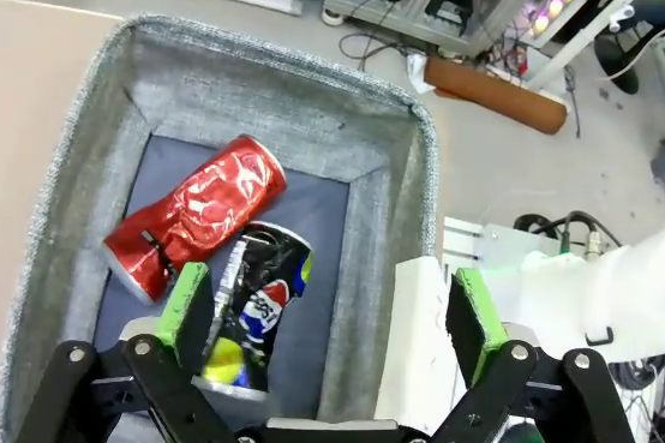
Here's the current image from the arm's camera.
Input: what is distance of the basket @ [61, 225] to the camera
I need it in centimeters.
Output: 22.8 centimeters
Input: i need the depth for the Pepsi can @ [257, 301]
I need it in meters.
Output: 0.259 meters
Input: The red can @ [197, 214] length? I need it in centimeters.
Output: 12.4 centimeters
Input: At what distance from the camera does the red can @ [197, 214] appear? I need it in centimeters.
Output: 26.6 centimeters
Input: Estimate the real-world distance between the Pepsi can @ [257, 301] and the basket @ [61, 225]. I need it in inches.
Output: 5.0 inches
